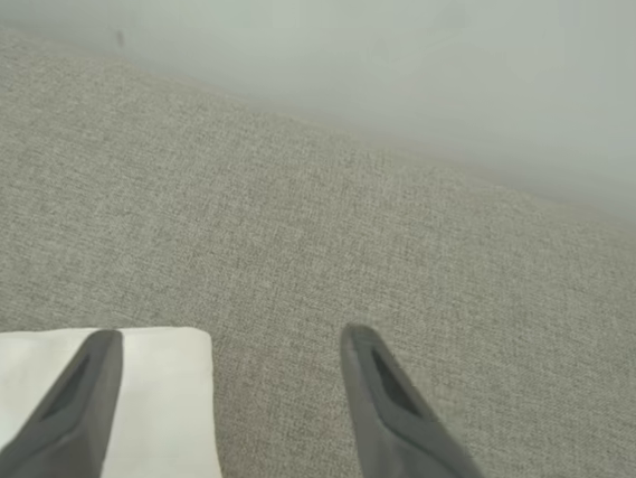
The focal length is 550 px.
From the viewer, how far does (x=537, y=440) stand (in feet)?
0.552

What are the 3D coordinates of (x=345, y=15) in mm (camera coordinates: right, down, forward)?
(15, -134, 363)

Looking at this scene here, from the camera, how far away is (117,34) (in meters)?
0.401

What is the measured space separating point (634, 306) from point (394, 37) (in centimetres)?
21.9

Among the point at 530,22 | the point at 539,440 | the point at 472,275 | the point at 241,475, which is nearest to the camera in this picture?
the point at 241,475

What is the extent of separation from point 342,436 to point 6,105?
0.178 meters

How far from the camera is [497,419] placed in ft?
0.557

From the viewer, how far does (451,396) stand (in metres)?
0.170

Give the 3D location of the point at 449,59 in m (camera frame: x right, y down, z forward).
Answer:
(0.079, -0.107, 0.368)

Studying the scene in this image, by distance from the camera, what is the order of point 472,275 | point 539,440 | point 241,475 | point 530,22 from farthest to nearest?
1. point 530,22
2. point 472,275
3. point 539,440
4. point 241,475

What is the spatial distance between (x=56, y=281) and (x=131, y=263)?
0.024 m

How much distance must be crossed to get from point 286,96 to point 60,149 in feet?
0.745

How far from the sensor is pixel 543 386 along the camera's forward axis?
18.3cm

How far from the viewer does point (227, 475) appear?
13.7 cm

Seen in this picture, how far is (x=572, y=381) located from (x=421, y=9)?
24.4 cm

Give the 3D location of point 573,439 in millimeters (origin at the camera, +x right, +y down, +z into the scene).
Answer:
(79, 62, 172)

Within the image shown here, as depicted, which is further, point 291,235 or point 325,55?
point 325,55

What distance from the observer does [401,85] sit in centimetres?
38.5

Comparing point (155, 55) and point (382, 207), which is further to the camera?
point (155, 55)

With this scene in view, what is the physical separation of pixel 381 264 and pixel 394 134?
226 millimetres

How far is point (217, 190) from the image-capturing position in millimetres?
207

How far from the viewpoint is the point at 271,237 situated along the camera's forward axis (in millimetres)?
197
